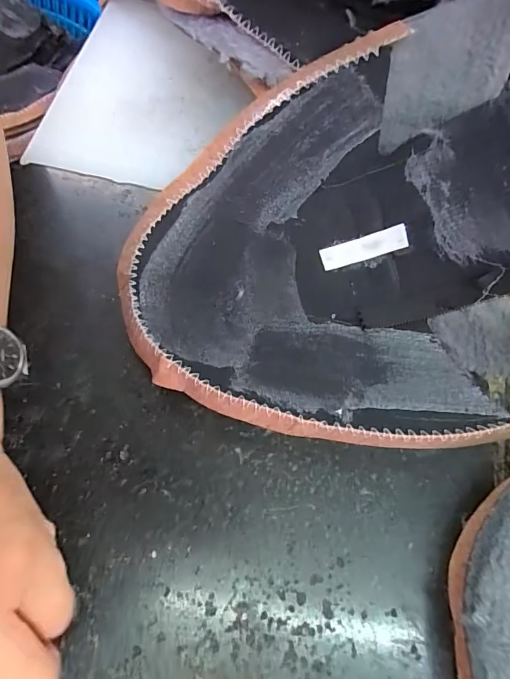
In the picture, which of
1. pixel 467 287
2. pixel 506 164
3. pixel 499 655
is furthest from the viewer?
pixel 467 287

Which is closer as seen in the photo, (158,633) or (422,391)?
(158,633)

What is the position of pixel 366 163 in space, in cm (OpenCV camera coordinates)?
(6.5, -10.4, 23.0)

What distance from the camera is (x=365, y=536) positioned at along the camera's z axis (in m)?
0.201

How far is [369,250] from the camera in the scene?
227 mm

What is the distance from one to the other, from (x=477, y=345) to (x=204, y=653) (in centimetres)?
20.1

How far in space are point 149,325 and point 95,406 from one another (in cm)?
5.0

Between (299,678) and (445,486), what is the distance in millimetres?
107

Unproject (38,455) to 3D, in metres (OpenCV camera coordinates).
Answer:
(-0.104, 0.054, 0.198)

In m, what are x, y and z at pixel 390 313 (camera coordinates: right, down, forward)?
(0.074, -0.016, 0.221)

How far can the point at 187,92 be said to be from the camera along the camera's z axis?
0.290 metres

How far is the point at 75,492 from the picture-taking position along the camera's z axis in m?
0.195

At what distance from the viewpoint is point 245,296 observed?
223 mm

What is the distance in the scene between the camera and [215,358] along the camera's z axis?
0.206 metres

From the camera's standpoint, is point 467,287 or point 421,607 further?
point 467,287

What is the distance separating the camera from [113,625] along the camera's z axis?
7.13 inches

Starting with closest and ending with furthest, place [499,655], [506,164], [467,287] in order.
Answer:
[499,655]
[506,164]
[467,287]

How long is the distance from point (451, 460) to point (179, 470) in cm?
13.9

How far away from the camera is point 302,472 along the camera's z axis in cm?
20.7

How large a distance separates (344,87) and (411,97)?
0.139ft

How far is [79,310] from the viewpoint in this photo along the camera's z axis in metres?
0.224

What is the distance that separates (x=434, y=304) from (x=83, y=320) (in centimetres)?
19.3
